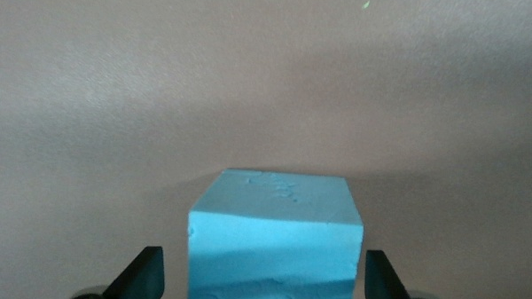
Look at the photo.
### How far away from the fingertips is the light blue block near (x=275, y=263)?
about 4.6 centimeters

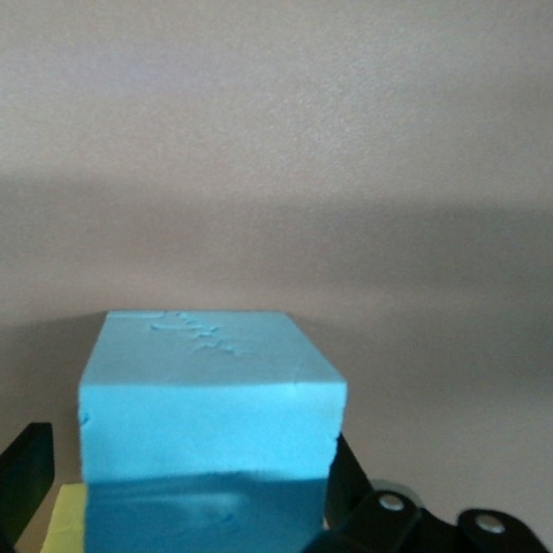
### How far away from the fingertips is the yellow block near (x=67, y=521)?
about 4.6 centimeters

